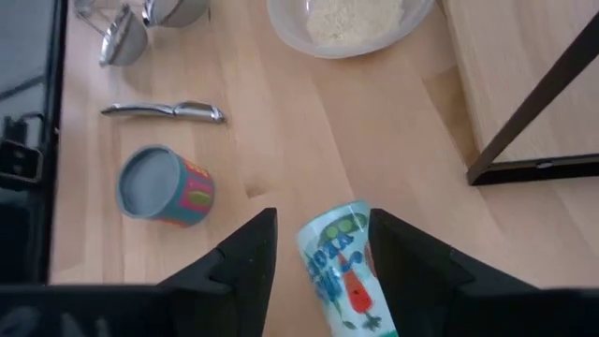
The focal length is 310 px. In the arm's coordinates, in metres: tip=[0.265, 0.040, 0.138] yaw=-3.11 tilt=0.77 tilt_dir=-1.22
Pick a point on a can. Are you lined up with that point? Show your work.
Can: at (339, 264)
Spot straight below the gripper: (358, 247)
Offset right in the image ≈ -0.012 m
Offset up in the image ≈ -0.011 m
Image right, in the arm's axes = (cos(yaw), sin(yaw)) = (cos(-3.11), sin(-3.11)) = (-1.000, -0.032)
Image up, in the arm's axes = (-sin(yaw), cos(yaw)) = (0.032, -1.000)
Move = offset right · image right + offset up · image up = -0.012 · (-1.000, -0.032) + (-0.011) · (0.032, -1.000) = (0.012, 0.011) m
New position = tip + move = (0.265, 0.040) + (0.012, 0.011) = (0.277, 0.051) m
Length of the move = √(0.012² + 0.011²) = 0.016 m
Lined up (within 0.02 m)? 0.016 < 0.02, so yes
